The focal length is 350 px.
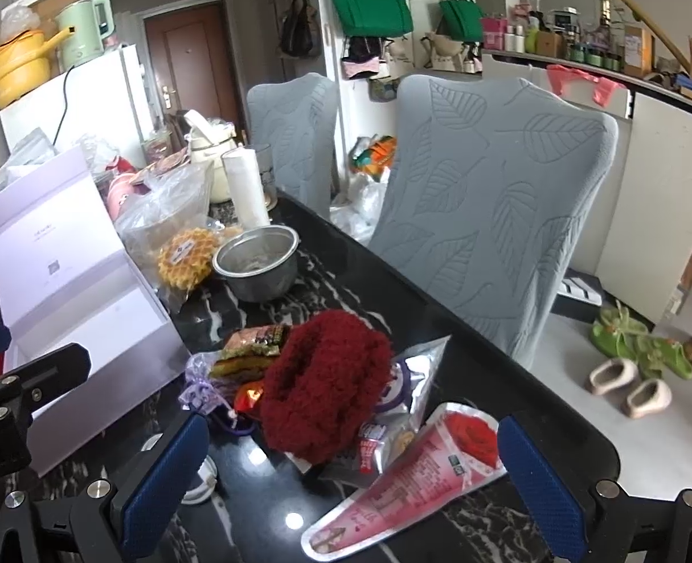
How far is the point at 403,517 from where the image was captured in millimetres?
182

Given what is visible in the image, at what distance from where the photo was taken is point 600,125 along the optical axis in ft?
1.082

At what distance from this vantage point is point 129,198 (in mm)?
446

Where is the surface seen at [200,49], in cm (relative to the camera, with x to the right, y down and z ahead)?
(-159.0, -257.8, 301.2)

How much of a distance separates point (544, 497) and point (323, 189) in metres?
0.788

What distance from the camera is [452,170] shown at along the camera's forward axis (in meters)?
0.578

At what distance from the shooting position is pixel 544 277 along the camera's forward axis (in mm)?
460

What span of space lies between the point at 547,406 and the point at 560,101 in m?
0.471

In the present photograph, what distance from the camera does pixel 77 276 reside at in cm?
37.8

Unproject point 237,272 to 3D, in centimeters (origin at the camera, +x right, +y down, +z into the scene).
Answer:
(-12.9, -1.2, 40.3)

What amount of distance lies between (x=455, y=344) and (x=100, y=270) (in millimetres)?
456

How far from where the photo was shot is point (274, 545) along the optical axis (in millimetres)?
179

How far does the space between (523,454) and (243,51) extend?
3.976 m

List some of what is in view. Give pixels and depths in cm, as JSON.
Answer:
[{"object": "pink rose-printed cone packet", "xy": [406, 485], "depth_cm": 19.9}, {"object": "lilac drawstring pouch", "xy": [201, 388], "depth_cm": 24.7}]

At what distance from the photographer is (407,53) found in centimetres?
189.7

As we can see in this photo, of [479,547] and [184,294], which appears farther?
[184,294]

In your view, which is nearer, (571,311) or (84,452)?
(84,452)

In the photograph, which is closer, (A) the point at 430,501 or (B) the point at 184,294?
(A) the point at 430,501
